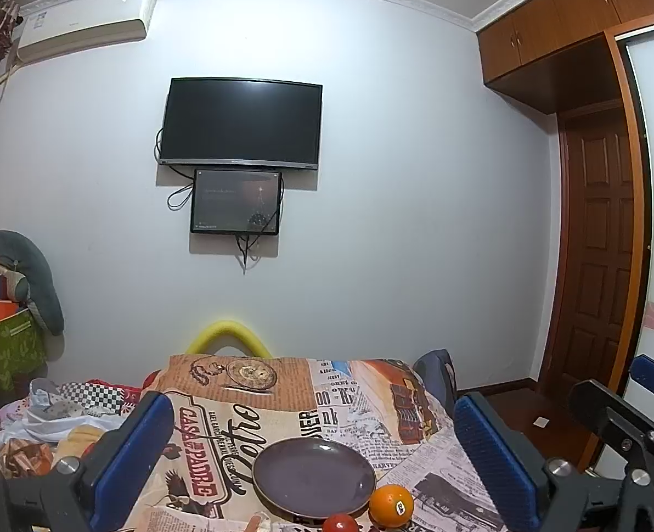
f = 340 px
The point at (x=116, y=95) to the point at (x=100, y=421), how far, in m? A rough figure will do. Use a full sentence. The vector from the point at (x=116, y=95) to the point at (x=100, y=421) has a length of 1.5 meters.
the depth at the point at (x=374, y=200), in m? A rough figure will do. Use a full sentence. The point at (x=374, y=200) lies at roughly 1.6 meters from the camera.
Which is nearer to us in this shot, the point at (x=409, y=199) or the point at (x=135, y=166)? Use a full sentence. Of the point at (x=409, y=199) and the point at (x=135, y=166), the shallower in depth is the point at (x=135, y=166).
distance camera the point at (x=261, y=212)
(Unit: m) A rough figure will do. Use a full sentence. In this image, the depth of the point at (x=261, y=212) is roughly 1.4 meters.
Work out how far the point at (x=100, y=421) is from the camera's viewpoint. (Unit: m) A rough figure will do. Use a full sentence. The z-distance from the camera to the point at (x=100, y=421) is 0.6 meters.
